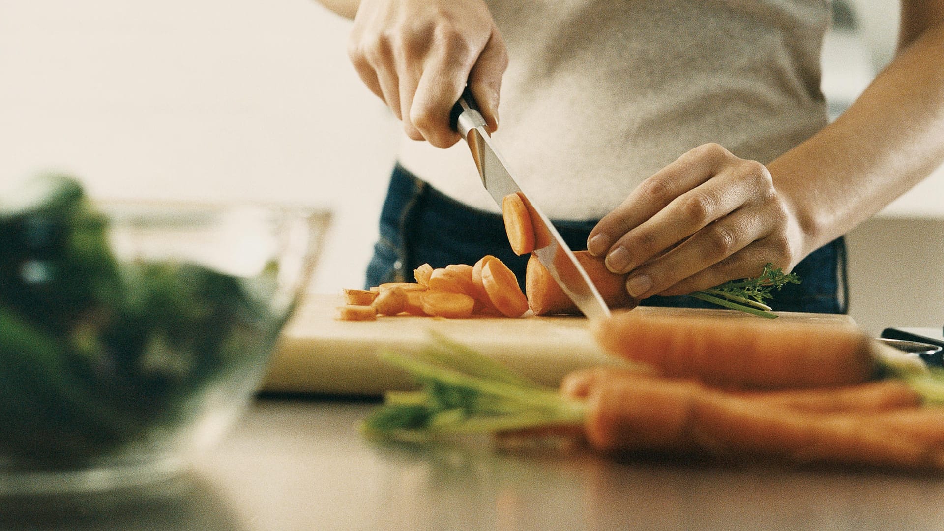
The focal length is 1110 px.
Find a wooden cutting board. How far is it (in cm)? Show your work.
Location: (494, 338)
Edge pixels: (272, 361), (852, 323)
Span in the image = √((852 - 272)² + (361 - 323)²) = 581 px
Real span ≈ 33.2 cm
Depth = focal length × real span / span in the image = 1110 × 33.2 / 581 = 63.4 cm
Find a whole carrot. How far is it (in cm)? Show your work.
Location: (776, 398)
Edge pixels: (564, 381), (920, 400)
Span in the image = √((920 - 564)² + (400 - 381)²) = 357 px
Real span ≈ 15.4 cm
Depth = focal length × real span / span in the image = 1110 × 15.4 / 357 = 47.9 cm
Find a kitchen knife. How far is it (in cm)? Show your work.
Location: (539, 221)
Edge pixels: (454, 106), (598, 315)
Span in the image = √((598 - 454)² + (315 - 106)²) = 254 px
Real span ≈ 19.6 cm
Depth = focal length × real span / span in the image = 1110 × 19.6 / 254 = 85.7 cm
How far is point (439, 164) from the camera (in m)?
1.20
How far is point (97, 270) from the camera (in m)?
0.40
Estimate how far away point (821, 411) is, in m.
0.48
